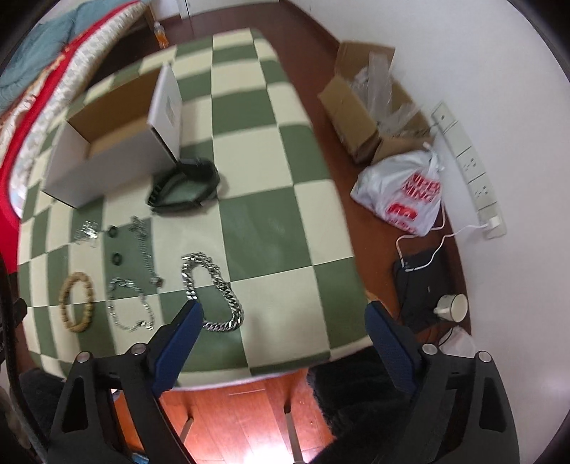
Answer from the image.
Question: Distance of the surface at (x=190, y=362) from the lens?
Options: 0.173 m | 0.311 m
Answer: 0.173 m

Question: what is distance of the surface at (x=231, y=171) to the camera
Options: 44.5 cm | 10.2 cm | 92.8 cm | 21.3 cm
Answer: 21.3 cm

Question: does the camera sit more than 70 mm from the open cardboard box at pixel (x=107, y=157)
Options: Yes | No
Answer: Yes

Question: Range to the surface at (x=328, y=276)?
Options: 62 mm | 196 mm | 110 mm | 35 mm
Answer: 196 mm

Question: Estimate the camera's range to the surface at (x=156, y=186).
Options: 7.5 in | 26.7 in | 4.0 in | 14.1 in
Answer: 7.5 in

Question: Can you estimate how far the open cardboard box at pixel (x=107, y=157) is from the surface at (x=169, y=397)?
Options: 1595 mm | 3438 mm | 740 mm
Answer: 740 mm

